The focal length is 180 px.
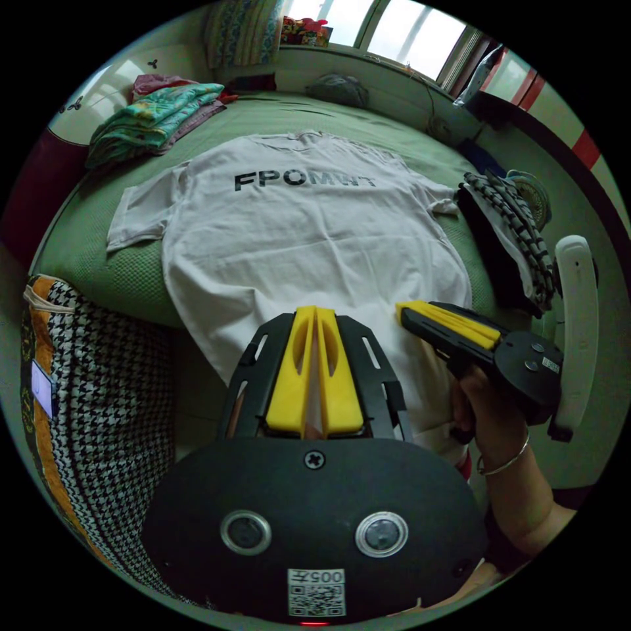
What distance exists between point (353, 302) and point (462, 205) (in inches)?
19.08

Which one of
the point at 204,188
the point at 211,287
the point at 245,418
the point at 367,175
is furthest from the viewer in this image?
the point at 367,175

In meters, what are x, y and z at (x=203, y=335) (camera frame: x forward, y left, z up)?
(0.223, 0.157, -0.020)

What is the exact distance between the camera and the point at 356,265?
0.26 metres

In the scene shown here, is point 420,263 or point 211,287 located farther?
point 420,263

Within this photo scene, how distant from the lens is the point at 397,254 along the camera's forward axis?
273 millimetres

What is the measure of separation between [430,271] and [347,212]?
174mm

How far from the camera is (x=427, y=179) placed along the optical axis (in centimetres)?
39.6

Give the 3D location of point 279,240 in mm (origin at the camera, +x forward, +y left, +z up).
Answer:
(245, 56, 114)

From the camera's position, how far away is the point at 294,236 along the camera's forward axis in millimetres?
251

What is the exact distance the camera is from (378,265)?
262mm

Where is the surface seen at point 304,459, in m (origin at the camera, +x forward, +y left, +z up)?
(0.047, 0.004, -0.042)

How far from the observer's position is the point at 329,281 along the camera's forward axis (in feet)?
0.80

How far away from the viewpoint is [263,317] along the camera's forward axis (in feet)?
0.70

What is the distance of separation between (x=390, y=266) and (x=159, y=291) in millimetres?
351

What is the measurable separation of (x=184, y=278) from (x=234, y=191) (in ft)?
0.56

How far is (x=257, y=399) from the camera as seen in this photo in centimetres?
6.8

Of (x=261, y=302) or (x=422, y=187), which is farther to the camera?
(x=422, y=187)

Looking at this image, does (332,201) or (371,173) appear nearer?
(332,201)

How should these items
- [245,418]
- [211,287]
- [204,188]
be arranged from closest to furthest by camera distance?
[245,418] → [211,287] → [204,188]

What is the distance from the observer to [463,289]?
0.924 feet

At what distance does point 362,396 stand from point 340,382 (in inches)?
0.45

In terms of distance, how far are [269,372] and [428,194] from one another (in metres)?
0.49
